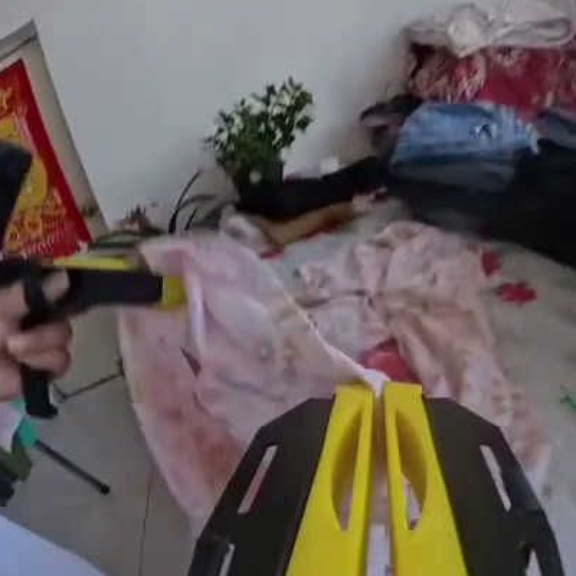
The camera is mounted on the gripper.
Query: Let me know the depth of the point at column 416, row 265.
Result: About 34.8 inches
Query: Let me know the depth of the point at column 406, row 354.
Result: About 24.1 inches
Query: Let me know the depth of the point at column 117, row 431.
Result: About 77.5 inches
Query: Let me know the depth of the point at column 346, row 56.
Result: About 71.3 inches
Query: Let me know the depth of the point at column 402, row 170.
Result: About 41.2 inches
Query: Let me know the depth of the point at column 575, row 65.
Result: About 56.3 inches
